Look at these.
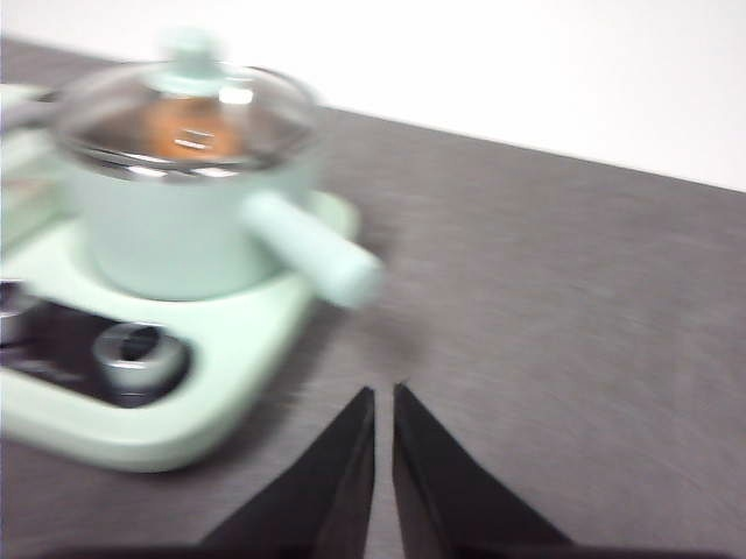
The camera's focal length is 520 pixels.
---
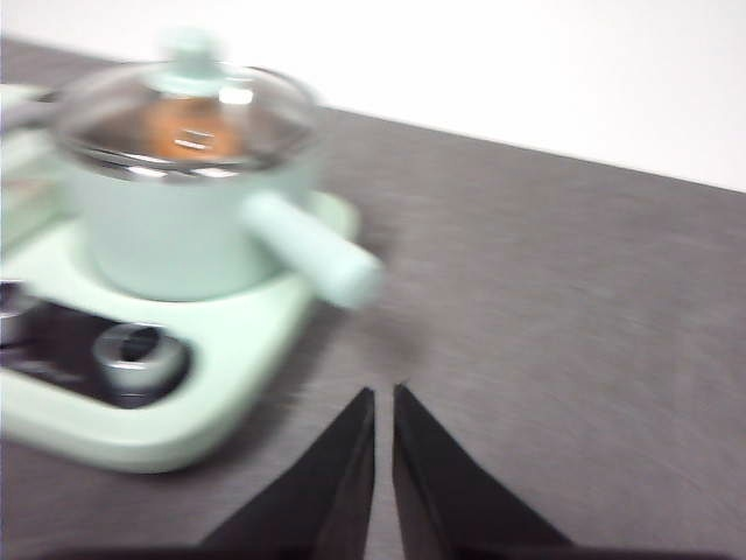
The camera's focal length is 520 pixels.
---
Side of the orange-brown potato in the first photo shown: left.
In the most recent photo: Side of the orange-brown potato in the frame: left.
